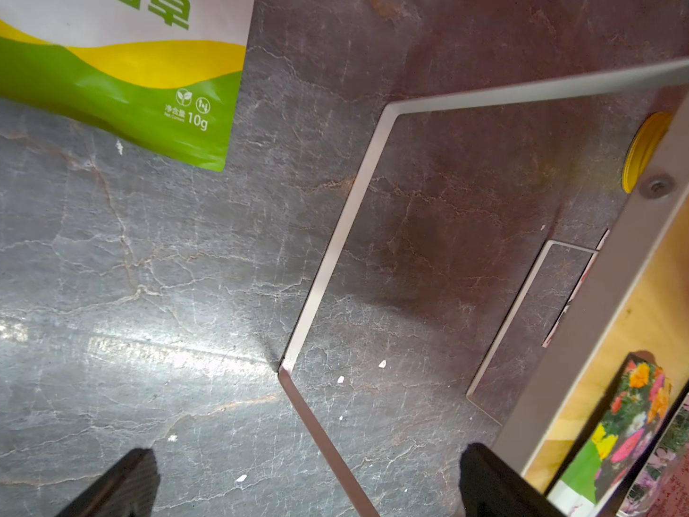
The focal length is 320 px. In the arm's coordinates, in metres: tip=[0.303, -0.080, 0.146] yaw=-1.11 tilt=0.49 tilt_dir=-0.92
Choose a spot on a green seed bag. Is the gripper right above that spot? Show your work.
Green seed bag: pixel (93, 63)
Going straight down, the gripper lands at: (210, 291)
Offset right in the image ≈ -0.040 m
Offset up in the image ≈ 0.115 m
Image right, in the arm's axes = (cos(yaw), sin(yaw)) = (cos(-1.11), sin(-1.11)) = (0.445, -0.896)
Image up, in the arm's axes = (-sin(yaw), cos(yaw)) = (0.896, 0.445)
Move = offset right × image right + offset up × image up = -0.040 × (0.445, -0.896) + 0.115 × (0.896, 0.445) = (0.085, 0.087) m
Target = tip + move = (0.303, -0.080) + (0.085, 0.087) = (0.388, 0.007) m
Distance to move = √(0.085² + 0.087²) = 0.122 m
Lined up (within 0.02 m)? 0.122 ≥ 0.02, so no
